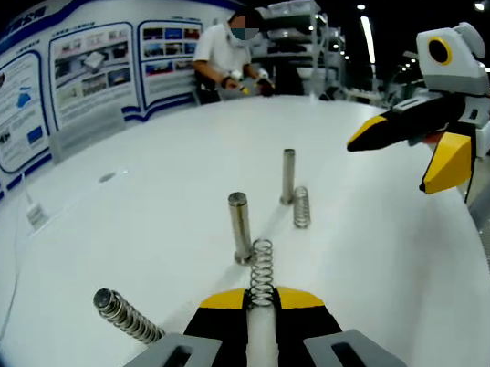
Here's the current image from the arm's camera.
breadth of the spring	1.7 centimeters
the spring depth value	14.2 centimeters
